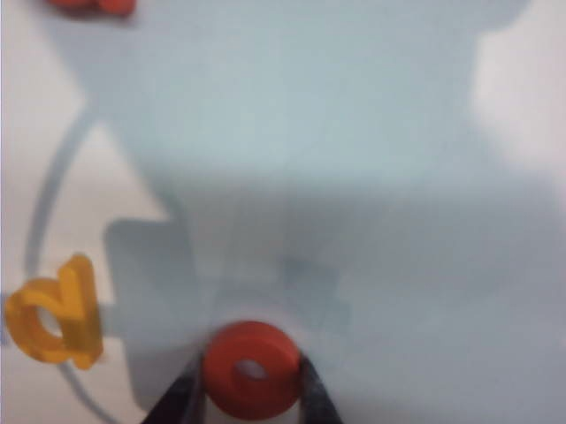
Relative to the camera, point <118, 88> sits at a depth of 3.3 inches.
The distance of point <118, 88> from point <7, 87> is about 1.0 inches.
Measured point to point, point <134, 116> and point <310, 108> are 1.5 inches apart.
